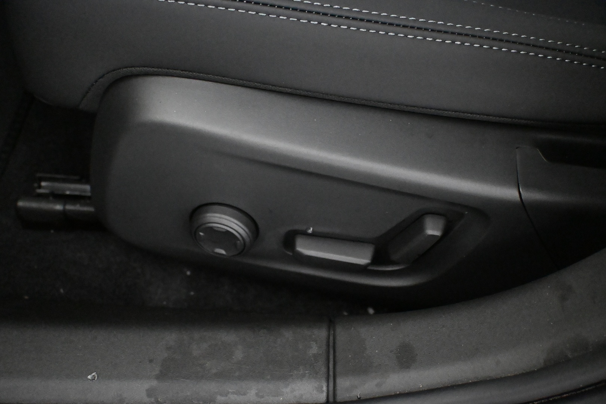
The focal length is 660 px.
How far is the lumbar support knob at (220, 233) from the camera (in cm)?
49.7
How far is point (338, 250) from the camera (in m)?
0.503
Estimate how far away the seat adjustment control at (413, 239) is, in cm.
48.7
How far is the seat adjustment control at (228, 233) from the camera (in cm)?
49.7
